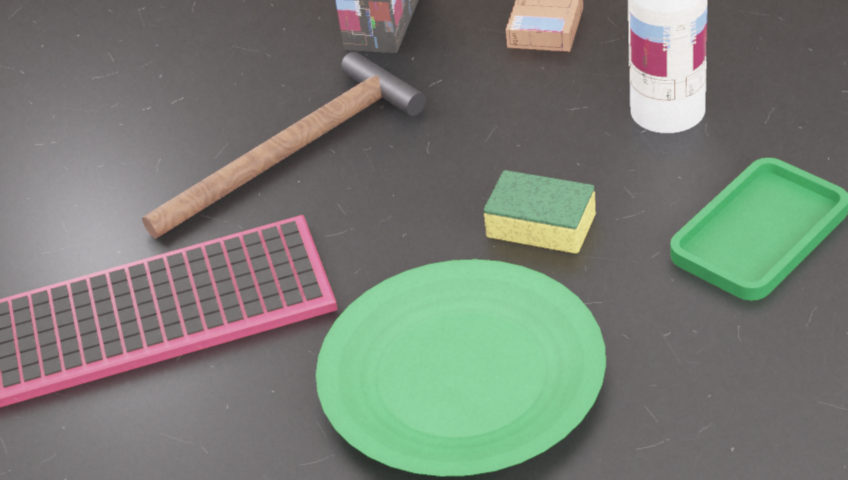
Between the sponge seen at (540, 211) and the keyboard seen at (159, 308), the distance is 37 cm.
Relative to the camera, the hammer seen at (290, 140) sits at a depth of 166 cm.
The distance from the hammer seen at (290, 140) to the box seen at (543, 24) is 31 cm.
